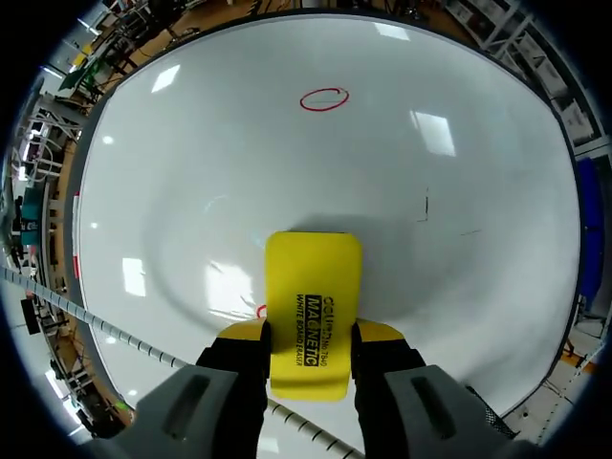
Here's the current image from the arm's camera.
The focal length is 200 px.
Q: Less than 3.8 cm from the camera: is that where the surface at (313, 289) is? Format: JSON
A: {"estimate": false}
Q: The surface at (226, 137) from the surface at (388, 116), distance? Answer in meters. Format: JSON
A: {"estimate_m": 0.124}
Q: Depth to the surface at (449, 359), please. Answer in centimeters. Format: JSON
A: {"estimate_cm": 11.8}
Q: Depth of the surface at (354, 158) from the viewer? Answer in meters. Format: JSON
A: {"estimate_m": 0.126}
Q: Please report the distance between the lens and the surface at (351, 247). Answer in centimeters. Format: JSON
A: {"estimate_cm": 9.2}
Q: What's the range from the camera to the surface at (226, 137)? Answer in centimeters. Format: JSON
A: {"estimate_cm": 13.2}
